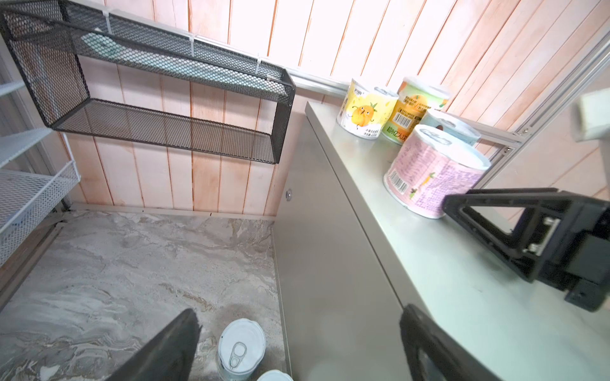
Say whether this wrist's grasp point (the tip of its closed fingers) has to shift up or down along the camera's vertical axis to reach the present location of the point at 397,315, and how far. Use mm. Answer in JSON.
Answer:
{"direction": "down", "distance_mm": 34}

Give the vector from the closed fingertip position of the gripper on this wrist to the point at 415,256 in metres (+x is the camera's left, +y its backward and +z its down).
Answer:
(-0.096, -0.080, -0.005)

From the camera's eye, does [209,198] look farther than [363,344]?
Yes

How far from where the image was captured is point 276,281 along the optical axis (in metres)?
0.51

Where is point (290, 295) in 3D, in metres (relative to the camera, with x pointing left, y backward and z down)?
(0.017, -0.410, 0.176)

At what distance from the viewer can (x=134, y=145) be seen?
0.48m

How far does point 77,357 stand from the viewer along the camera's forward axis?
1.073 ft

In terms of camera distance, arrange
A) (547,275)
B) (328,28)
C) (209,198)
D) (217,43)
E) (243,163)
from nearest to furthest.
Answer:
(547,275) → (217,43) → (328,28) → (243,163) → (209,198)

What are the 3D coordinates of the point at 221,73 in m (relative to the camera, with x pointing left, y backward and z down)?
(0.113, -0.313, -0.169)

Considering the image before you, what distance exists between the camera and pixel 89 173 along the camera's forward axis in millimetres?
492

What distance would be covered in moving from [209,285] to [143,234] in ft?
0.66

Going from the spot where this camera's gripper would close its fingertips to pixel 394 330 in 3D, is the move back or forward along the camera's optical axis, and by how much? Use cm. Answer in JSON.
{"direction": "forward", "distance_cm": 7.0}

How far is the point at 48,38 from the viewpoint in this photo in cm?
24.5

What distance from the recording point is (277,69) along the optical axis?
39.7 cm

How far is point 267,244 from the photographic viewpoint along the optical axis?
573 mm

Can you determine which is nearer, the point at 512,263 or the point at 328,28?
the point at 512,263

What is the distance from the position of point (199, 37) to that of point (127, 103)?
198mm

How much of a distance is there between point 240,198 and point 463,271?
542 millimetres

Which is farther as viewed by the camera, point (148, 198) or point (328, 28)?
point (148, 198)

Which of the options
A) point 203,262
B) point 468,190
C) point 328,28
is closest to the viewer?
point 468,190

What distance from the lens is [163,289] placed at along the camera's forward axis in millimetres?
429

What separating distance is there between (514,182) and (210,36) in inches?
36.05

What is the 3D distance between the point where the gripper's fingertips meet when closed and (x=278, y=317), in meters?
0.41

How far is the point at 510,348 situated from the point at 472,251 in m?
0.08

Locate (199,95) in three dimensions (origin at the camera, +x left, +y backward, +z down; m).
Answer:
(0.206, -0.445, -0.197)

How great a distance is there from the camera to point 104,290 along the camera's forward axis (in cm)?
39.8

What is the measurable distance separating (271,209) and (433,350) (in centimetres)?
61.2
